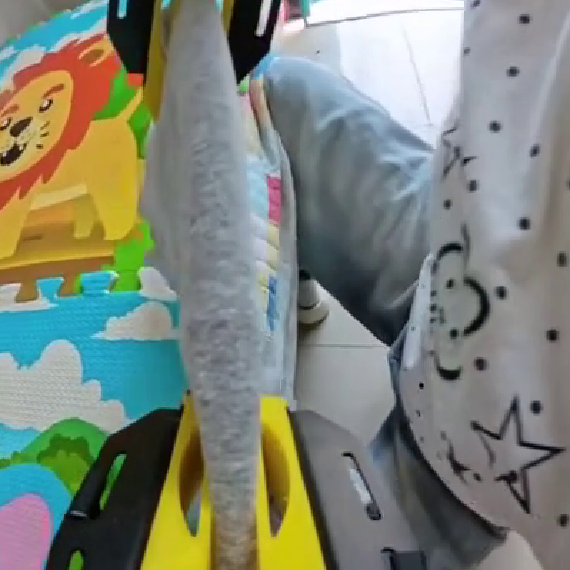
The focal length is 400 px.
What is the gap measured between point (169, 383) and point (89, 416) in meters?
0.11

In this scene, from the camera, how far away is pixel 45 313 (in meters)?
0.49

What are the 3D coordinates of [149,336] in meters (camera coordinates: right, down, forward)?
(-0.154, 0.054, 0.439)

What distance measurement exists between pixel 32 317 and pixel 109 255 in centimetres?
14.5

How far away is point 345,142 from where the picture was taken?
1.938 feet

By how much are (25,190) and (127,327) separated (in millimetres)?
373

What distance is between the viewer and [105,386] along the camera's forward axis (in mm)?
428

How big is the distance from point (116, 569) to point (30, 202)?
68.7cm

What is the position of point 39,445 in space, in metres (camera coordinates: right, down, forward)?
(-0.309, 0.187, 0.416)

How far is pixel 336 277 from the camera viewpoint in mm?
668

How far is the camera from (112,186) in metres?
0.55

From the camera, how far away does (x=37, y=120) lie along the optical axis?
682mm

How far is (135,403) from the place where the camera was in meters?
0.41

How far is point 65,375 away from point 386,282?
1.541 feet

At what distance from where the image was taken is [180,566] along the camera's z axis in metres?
0.06

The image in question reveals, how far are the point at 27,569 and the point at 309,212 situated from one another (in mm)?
649

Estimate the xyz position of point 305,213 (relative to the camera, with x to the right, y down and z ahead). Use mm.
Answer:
(32, -113, 641)

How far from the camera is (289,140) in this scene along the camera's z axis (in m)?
0.62
